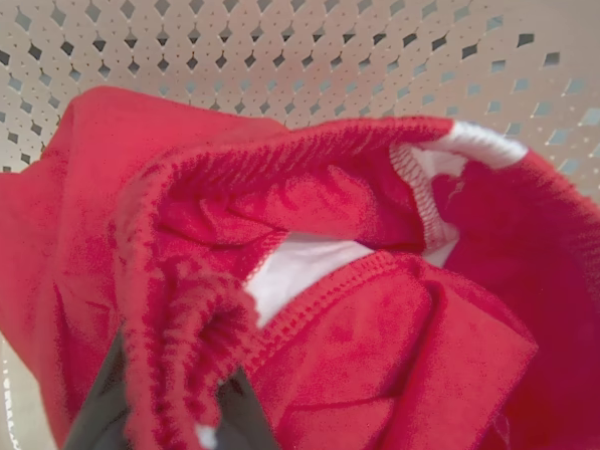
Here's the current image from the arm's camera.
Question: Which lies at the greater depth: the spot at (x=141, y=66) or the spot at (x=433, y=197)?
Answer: spot at (x=141, y=66)

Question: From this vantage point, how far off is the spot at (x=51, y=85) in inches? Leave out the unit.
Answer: 7

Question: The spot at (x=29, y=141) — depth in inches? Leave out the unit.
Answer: 8

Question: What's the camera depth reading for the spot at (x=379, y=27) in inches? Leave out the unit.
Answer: 8

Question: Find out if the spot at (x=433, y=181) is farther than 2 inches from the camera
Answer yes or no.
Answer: yes

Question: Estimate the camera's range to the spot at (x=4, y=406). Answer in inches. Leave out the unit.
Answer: 8

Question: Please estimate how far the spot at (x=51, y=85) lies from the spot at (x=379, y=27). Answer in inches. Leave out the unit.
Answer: 5

